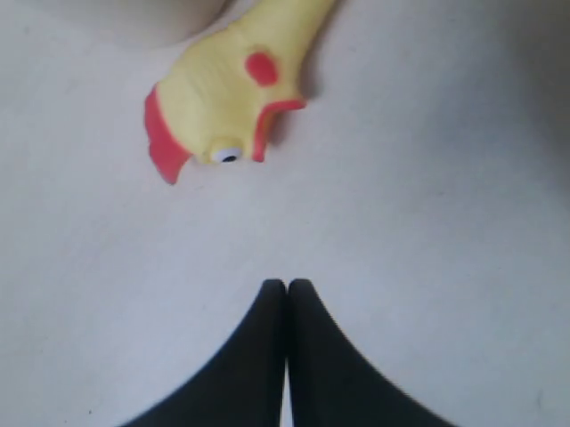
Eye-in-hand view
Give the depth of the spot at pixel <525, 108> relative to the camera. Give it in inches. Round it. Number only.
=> 7
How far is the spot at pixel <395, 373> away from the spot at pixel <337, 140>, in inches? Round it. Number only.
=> 4
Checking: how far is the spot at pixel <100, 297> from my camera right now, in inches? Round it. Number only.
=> 9
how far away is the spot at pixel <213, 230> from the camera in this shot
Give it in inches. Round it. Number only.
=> 8
